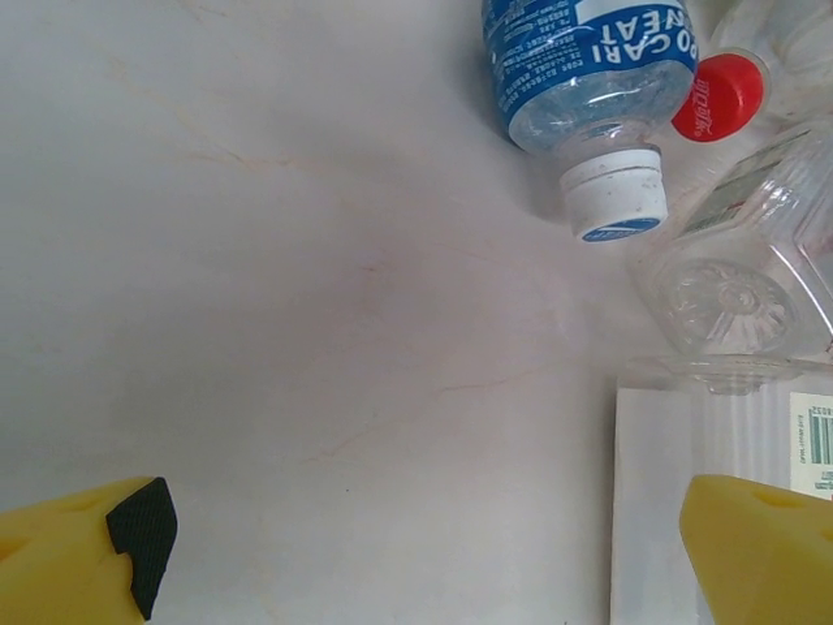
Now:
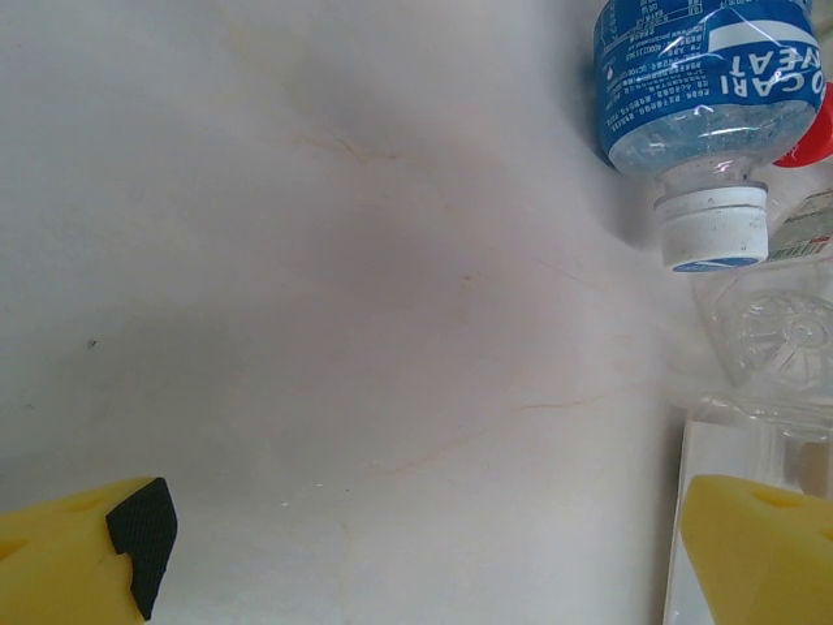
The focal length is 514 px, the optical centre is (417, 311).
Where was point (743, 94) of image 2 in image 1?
[617, 60]
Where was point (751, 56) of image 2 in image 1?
[618, 23]
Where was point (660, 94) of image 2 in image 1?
[538, 70]
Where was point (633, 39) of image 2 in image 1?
[508, 21]
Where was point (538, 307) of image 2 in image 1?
[450, 291]
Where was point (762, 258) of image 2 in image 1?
[662, 218]
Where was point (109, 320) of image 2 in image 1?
[5, 338]
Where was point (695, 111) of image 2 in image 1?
[572, 82]
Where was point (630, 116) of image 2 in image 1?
[515, 95]
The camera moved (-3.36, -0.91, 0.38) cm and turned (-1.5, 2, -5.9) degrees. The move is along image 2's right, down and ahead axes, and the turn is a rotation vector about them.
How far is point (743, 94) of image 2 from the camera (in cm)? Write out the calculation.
Same point in image 1: (617, 60)
Lens distortion: small
Corrected for the turn = (617, 60) rotated by (1.5, -2, 5.9) degrees = (624, 68)
Parallax in x = 624 - 743 = -119 px
Pixels from centre = 624 - 417 = 207 px
Depth = (focal length * move right - pixels from centre * move ahead) / parallax = (514 * (-3.36) - 207 * 0.38) / (-119) = (-1727.04 - 78.66) / (-119) = -1805.7 / (-119) = 15.2 cm
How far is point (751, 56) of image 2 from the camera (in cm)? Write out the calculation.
Same point in image 1: (618, 23)
Lens distortion: small
Corrected for the turn = (618, 23) rotated by (1.5, -2, 5.9) degrees = (629, 31)
Parallax in x = 629 - 751 = -122 px
Pixels from centre = 629 - 417 = 212 px
Depth = (focal length * move right - pixels from centre * move ahead) / parallax = (514 * (-3.36) - 212 * 0.38) / (-122) = (-1727.04 - 80.56) / (-122) = -1807.6 / (-122) = 14.8 cm
